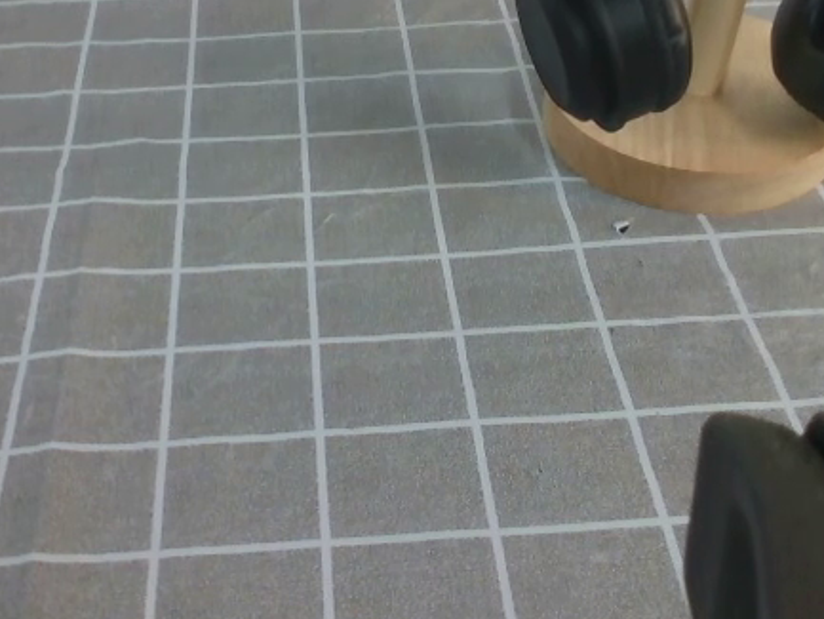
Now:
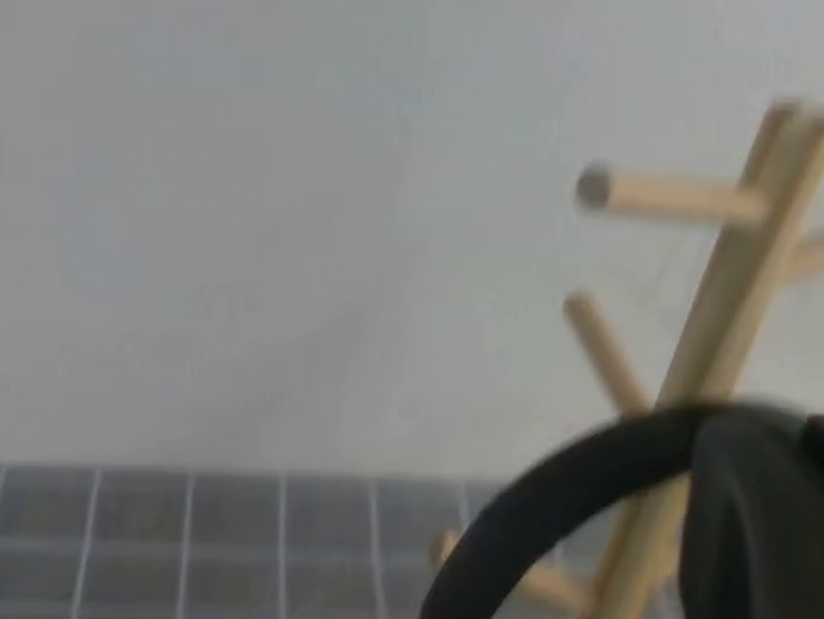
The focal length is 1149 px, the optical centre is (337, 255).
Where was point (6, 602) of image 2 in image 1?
[124, 38]
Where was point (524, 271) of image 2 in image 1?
out of view
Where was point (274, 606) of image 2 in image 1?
[392, 21]
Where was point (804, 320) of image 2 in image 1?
out of view
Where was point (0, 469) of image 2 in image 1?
out of view
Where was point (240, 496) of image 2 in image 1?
out of view
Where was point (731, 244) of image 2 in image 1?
out of view
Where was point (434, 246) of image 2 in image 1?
out of view
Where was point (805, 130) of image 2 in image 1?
out of view
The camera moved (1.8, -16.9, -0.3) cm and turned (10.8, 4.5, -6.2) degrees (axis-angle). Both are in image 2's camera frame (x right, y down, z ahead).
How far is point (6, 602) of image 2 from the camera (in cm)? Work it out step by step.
Match in image 1: (124, 38)
Lens distortion: small
Without the rotation = (124, 38) rotated by (-10.8, -4.5, 6.2) degrees = (47, 229)
Shift in y = 229 − 602 = -373 px
Pixels from centre = 229 − 255 = -26 px
Depth = (focal length × move down − pixels from centre × move ahead) / shift = (1149 × (-16.9) − (-26) × (-0.3)) / (-373) = (-19418.1 − 7.8) / (-373) = -19425.9 / (-373) = 52.1 cm
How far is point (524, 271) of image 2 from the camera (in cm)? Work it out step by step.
Match in image 1: out of view, so can't triangulate
Depth ≈ 55.5 cm
